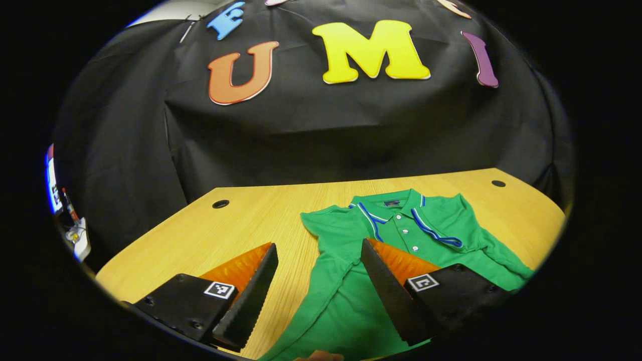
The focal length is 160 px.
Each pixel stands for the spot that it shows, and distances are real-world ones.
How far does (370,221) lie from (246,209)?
30.6cm

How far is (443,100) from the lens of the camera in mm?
304

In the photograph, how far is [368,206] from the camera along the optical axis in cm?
32.5

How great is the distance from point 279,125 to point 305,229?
0.343m

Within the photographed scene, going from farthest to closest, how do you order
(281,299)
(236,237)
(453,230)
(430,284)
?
(236,237) → (453,230) → (281,299) → (430,284)

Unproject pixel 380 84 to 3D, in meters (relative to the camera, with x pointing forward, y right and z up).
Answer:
(0.340, 0.166, 0.308)

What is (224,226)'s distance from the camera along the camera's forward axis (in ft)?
1.036

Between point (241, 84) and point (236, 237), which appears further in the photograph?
point (241, 84)

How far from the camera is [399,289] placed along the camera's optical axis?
0.224 feet

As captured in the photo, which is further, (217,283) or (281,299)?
(281,299)

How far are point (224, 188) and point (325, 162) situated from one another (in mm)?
400

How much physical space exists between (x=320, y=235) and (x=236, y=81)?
1.950ft

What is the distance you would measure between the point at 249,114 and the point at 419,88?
1.711ft

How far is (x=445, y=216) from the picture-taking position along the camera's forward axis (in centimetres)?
24.6

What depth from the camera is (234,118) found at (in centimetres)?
44.2

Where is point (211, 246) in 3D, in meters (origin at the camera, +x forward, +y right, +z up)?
(0.244, -0.214, -0.142)

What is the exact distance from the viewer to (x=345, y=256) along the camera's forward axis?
0.683ft

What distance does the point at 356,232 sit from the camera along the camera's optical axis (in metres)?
0.260

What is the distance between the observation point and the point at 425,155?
39.6 centimetres

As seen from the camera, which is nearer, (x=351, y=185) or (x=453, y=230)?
(x=453, y=230)

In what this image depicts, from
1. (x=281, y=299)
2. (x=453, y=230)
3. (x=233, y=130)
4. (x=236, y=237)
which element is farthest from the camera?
(x=233, y=130)

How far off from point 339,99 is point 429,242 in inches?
17.10

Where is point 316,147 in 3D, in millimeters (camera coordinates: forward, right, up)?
(451, -9, 118)
